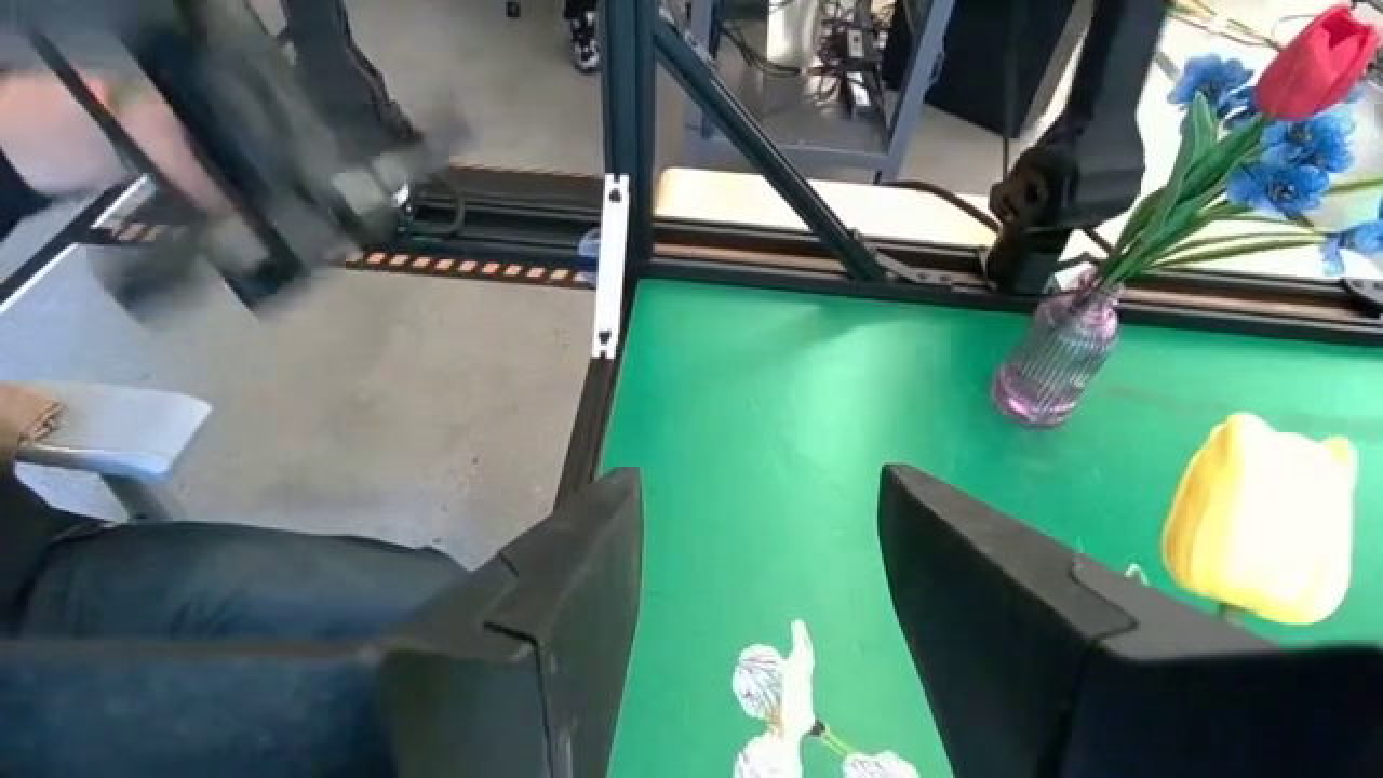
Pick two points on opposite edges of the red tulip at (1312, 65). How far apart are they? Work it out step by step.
Actual size ≈ 3.4 cm
Edges: (1290, 43), (1343, 96)
Size in the image = √((1343 - 1290)² + (96 - 43)²) = 75 px
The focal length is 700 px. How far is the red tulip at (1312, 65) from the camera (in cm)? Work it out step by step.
Distance from the camera = focal length · actual size / size in the image = 700 · 3.4 / 75 = 31.7 cm
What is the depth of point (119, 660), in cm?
3.3
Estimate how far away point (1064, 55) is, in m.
2.357
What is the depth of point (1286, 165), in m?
0.341
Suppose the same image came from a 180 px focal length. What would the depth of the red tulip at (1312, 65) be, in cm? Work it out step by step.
Distance from the camera = focal length · actual size / size in the image = 180 · 3.4 / 75 = 8.2 cm
